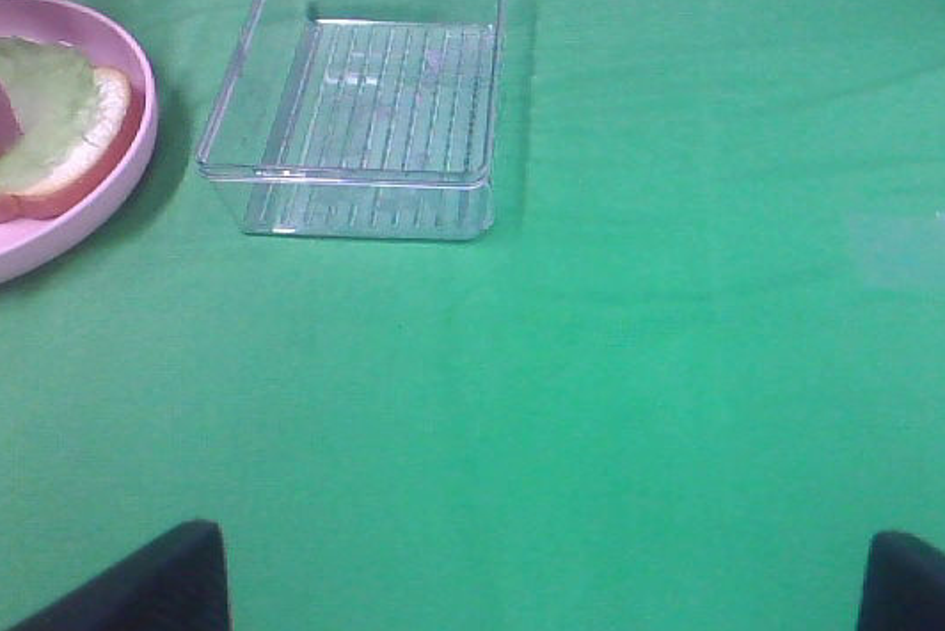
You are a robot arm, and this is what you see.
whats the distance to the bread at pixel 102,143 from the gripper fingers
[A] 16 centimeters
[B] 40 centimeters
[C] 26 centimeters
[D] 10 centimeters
B
